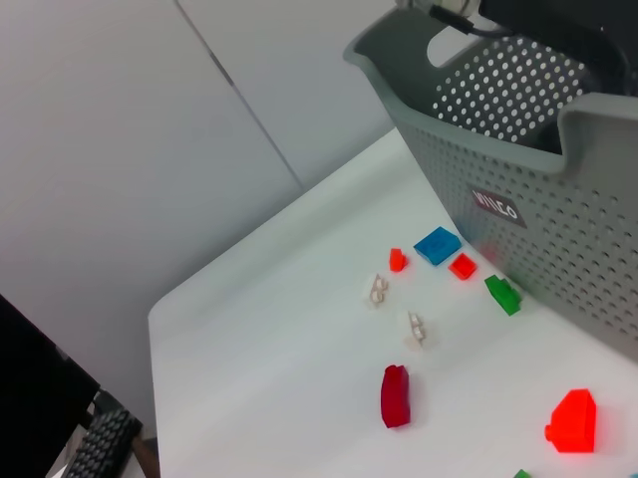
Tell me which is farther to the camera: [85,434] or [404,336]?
[85,434]

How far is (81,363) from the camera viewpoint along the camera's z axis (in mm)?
864

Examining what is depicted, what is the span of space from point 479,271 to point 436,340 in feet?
0.239

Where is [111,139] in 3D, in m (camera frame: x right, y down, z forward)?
(-0.264, -0.126, 0.752)

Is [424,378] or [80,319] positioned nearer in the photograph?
[424,378]

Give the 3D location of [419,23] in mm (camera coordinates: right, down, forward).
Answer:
(76, -176, 489)

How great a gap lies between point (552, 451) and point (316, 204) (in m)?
0.481

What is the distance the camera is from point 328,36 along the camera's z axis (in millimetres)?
786

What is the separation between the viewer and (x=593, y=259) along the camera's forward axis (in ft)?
0.993

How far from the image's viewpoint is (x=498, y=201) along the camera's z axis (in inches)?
13.94

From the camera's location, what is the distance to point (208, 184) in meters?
0.812

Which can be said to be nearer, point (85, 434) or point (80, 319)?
point (80, 319)

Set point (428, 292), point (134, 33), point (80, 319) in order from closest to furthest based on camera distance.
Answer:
point (428, 292)
point (134, 33)
point (80, 319)

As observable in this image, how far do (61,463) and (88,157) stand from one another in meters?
0.578

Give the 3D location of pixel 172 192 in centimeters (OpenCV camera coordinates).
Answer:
(-20.1, -6.5, 80.0)

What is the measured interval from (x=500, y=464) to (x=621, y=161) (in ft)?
0.661

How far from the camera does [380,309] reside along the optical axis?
52.6cm

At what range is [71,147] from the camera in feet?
2.433

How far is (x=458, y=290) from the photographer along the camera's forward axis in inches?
19.20

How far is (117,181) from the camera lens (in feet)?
2.537

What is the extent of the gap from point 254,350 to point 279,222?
0.786 feet

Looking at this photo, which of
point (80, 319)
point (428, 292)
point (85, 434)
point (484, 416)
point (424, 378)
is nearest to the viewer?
point (484, 416)

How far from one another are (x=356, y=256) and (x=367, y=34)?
0.748ft
